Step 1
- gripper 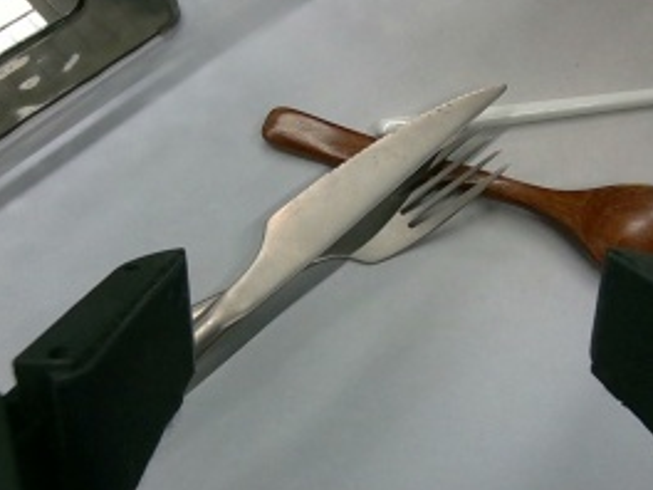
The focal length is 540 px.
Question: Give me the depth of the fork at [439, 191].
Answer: Looks like 7.5 inches.

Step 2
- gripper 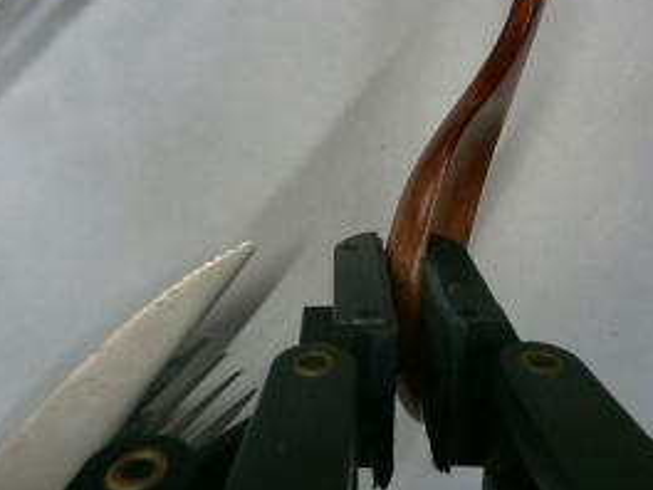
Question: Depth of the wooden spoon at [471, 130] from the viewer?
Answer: About 3.8 inches.

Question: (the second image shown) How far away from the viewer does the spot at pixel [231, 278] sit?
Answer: 5.1 inches from the camera.

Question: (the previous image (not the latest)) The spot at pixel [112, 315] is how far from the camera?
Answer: I'd estimate 3.0 inches.

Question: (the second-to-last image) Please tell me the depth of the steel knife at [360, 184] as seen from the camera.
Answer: Maybe 7.1 inches.

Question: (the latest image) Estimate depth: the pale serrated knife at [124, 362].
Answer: I'd estimate 5.0 inches.

